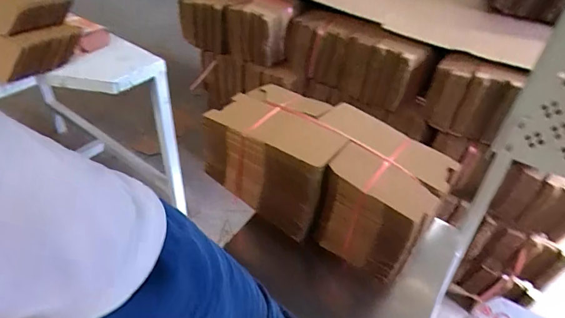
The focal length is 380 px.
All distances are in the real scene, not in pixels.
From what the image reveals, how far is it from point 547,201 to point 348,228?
704 millimetres

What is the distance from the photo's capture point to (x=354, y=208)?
2.180 feet

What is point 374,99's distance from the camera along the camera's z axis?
1268 millimetres

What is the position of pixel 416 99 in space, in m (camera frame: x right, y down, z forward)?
(0.423, -0.188, 1.212)

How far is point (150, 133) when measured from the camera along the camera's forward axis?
136.9 cm

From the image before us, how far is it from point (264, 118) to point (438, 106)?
0.591 m

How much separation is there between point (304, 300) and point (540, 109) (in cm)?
66.4

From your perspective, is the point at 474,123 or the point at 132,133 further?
the point at 132,133

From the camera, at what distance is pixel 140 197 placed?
275 mm

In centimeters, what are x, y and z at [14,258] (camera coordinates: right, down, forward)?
(-13.3, 4.9, 19.0)

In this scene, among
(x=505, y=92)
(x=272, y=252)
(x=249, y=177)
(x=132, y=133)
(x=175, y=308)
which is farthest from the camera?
(x=132, y=133)

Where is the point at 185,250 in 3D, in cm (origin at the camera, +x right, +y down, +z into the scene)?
(-7.2, 6.8, 28.7)

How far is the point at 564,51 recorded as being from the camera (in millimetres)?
743

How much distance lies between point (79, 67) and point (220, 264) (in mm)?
937

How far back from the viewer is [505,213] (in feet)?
3.760

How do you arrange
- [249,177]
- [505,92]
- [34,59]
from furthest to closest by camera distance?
[34,59]
[505,92]
[249,177]

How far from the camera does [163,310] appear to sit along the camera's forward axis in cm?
27.6

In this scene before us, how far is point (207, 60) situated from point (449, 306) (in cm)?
129.0

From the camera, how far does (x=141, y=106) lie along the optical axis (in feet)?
4.076

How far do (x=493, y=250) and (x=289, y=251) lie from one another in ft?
2.578

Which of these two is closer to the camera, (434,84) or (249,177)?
(249,177)

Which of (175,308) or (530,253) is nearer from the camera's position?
(175,308)

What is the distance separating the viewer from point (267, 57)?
1311 mm
